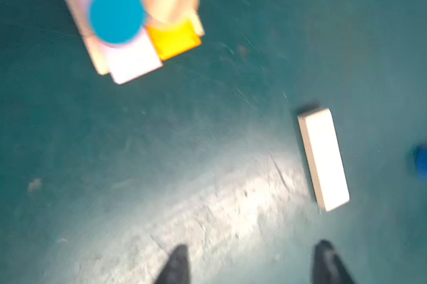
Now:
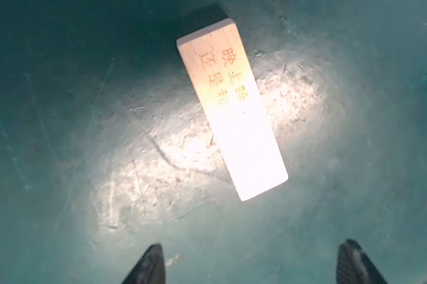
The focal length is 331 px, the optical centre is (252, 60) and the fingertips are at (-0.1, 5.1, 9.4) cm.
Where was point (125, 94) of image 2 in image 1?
[270, 143]
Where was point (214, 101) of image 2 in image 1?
[318, 148]
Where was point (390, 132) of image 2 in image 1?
[393, 181]
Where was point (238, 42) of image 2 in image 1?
[330, 119]
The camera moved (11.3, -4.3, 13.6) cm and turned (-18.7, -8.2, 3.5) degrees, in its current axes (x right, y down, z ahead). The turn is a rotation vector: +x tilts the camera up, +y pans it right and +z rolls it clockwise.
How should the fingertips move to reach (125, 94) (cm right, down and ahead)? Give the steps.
Same point in image 1: (270, 143)
Lens distortion: small
With the camera's turn undone = (270, 143) rotated by (18.7, 8.2, -3.5) degrees = (319, 31)
Parallax in x = 319 − 125 = 194 px
Pixels from centre = 319 − 252 = 67 px
Depth = (focal length × move right − pixels from centre × move ahead) / parallax = (331 × 11.3 − 67 × 13.6) / 194 = (3740.3 − 911.2) / 194 = 2829.1 / 194 = 14.6 cm
Right of the camera = (x − centre x) × depth / focal length = (125 − 252) × 14.6 / 331 = -5.6 cm
Down from the camera = (y − centre y) × depth / focal length = (94 − 60) × 14.6 / 331 = 1.5 cm
From the fingertips = (right, down, depth) − fingertips = (-5.6, 1.5, 14.6) − (-0.1, 5.1, 9.4) = (-5.5, -3.6, 5.2) cm
Is that point where the fingertips would close? no
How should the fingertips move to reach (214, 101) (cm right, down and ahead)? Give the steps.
Same point in image 1: (318, 148)
Lens distortion: small
With the camera's turn undone = (318, 148) rotated by (18.7, 8.2, -3.5) degrees = (369, 33)
Parallax in x = 369 − 214 = 155 px
Pixels from centre = 369 − 252 = 117 px
Depth = (focal length × move right − pixels from centre × move ahead) / parallax = (331 × 11.3 − 117 × 13.6) / 155 = (3740.3 − 1591.2) / 155 = 2149.1 / 155 = 13.9 cm
Right of the camera = (x − centre x) × depth / focal length = (214 − 252) × 13.9 / 331 = -1.6 cm
Down from the camera = (y − centre y) × depth / focal length = (101 − 60) × 13.9 / 331 = 1.7 cm
From the fingertips = (right, down, depth) − fingertips = (-1.6, 1.7, 13.9) − (-0.1, 5.1, 9.4) = (-1.5, -3.4, 4.5) cm
Is that point where the fingertips would close? no
